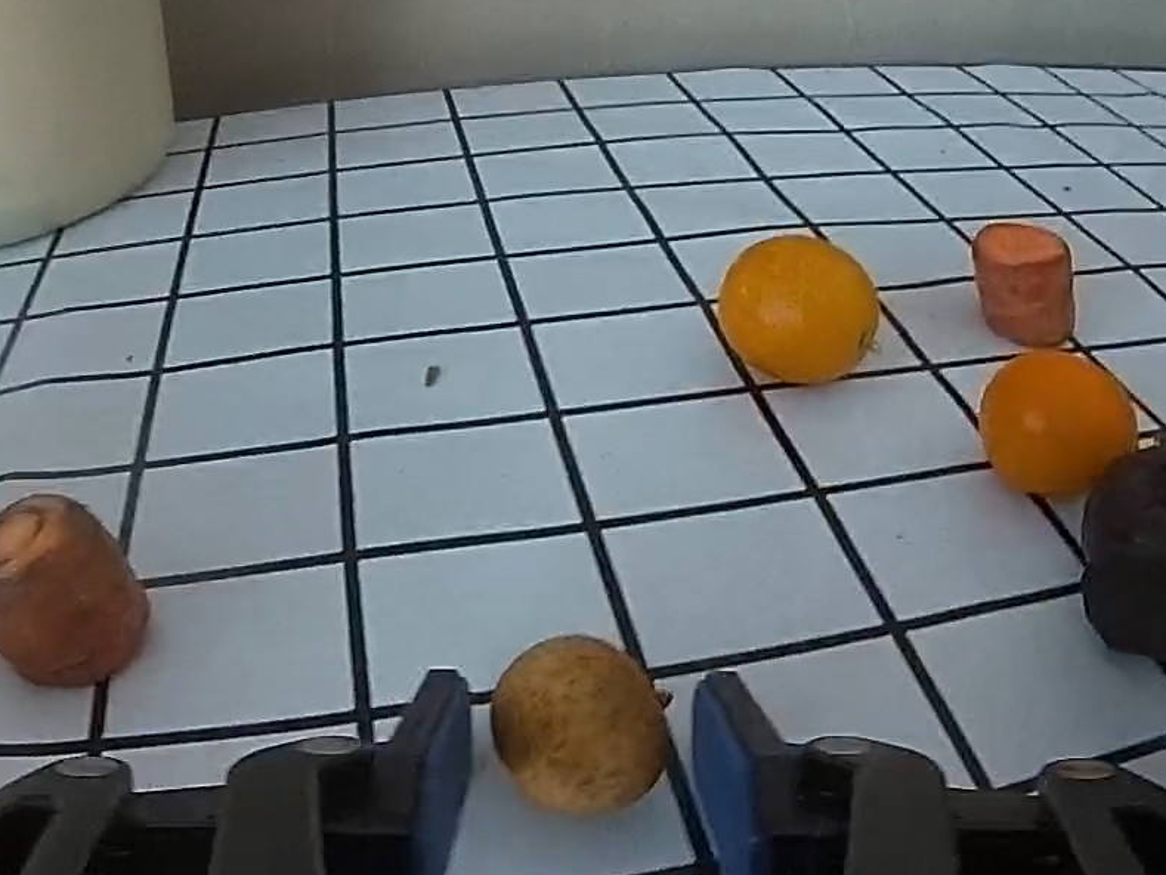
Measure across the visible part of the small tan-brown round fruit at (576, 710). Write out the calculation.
Physical span ≈ 2.6 cm
Edge pixels: (571, 635), (585, 814)
Apparent span = √((585 − 571)² + (814 − 635)²) = 180 px
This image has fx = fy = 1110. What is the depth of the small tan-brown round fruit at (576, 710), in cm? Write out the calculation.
Distance = focal length × physical span ÷ apparent span = 1110 × 2.6 ÷ 180 = 16.0 cm
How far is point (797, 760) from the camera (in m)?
0.10
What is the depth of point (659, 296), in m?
0.29
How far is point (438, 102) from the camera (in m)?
0.42
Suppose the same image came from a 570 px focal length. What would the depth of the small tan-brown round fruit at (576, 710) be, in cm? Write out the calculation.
Distance = focal length × physical span ÷ apparent span = 570 × 2.6 ÷ 180 = 8.2 cm
